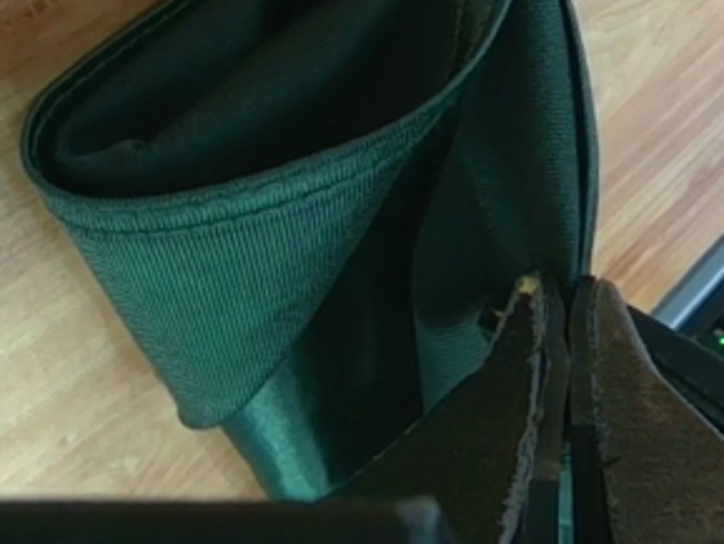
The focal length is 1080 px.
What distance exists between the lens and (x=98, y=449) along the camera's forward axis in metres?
0.20

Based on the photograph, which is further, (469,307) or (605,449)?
(469,307)

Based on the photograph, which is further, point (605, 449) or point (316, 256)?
point (316, 256)

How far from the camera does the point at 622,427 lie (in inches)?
3.56

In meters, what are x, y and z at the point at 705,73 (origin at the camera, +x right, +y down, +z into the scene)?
(0.112, -0.065, 0.339)

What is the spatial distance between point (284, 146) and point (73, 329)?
0.04 meters

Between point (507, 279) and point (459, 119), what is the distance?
0.02m

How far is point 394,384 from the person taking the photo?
0.649 feet

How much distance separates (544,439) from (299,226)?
0.07m

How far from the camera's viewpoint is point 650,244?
15.61 inches

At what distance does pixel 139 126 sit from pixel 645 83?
19.1 cm

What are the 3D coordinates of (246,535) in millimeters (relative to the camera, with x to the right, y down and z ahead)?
(-3, 8, 35)

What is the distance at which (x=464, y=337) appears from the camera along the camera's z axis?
172mm

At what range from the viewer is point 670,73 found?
1.028 feet

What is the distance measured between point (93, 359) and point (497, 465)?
0.11m

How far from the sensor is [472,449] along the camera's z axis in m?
0.09

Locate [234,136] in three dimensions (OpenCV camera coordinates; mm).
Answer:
(-17, -19, 152)

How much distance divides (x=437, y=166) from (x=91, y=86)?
48 millimetres

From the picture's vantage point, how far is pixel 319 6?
6.18 inches

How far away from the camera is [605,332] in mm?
116
